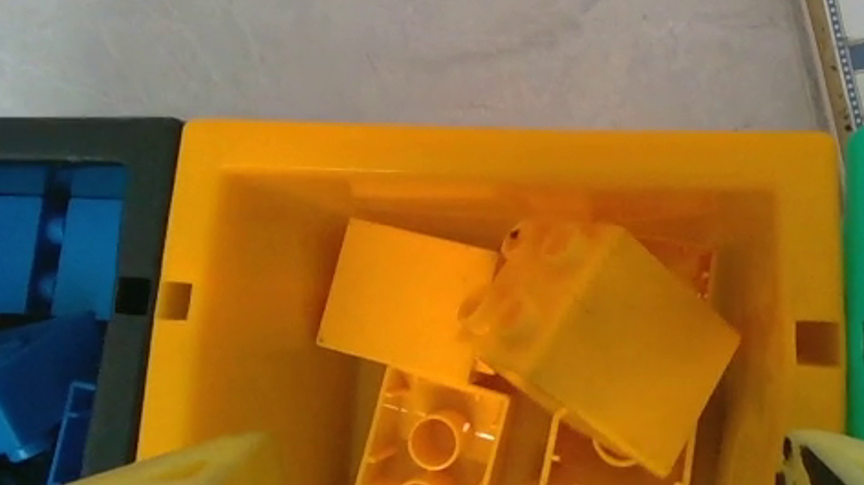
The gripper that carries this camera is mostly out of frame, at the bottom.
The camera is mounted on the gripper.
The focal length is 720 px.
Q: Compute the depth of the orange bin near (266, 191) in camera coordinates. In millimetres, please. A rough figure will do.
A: 143 millimeters.
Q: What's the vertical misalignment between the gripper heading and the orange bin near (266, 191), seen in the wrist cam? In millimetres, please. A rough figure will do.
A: Up: 11 millimeters.
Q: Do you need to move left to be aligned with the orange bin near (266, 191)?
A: Yep.
